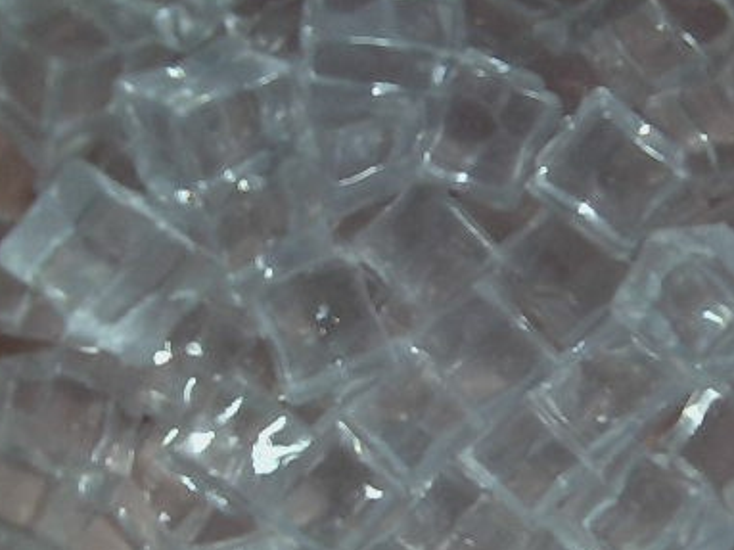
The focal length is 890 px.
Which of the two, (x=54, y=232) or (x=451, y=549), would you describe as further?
(x=451, y=549)

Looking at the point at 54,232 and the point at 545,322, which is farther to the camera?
the point at 545,322

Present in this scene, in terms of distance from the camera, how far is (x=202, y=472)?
0.513 ft

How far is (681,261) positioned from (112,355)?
10.2 cm

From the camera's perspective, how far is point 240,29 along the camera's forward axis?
0.478 ft

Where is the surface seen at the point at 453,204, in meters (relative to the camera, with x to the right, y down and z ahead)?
(0.016, -0.013, 0.160)

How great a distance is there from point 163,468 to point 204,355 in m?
0.021

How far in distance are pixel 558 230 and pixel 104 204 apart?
0.078 metres

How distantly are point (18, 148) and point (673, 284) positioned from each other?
11.4cm

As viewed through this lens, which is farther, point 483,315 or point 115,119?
point 483,315

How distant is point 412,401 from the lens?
163 millimetres

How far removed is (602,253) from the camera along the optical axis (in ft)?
0.534

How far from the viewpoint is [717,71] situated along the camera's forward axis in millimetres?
158

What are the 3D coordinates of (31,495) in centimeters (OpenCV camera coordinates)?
(-5.4, 3.6, 14.5)

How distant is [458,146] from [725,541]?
0.090m

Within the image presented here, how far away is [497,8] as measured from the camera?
15.2 centimetres

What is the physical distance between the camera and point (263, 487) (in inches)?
6.22

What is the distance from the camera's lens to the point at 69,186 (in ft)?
0.467

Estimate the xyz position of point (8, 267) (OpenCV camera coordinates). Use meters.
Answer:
(-0.056, -0.001, 0.144)

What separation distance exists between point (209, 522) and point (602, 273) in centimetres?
8.5

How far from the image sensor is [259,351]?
0.518 feet
